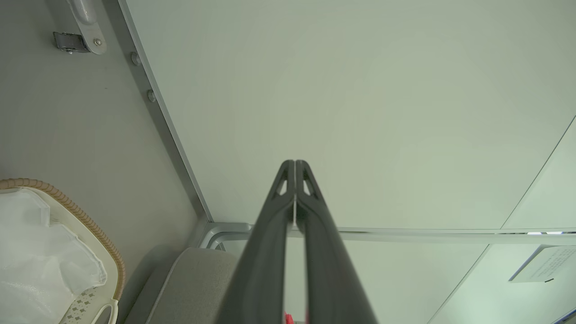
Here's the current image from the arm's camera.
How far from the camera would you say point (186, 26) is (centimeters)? Approximately 50.7 cm
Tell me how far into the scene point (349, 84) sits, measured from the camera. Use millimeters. Approximately 549 mm
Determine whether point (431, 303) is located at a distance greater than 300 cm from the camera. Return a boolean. False
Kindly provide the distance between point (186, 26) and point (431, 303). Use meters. Approximately 1.690 m
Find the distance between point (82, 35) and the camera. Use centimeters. Approximately 40.3 cm
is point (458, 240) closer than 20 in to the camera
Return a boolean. False
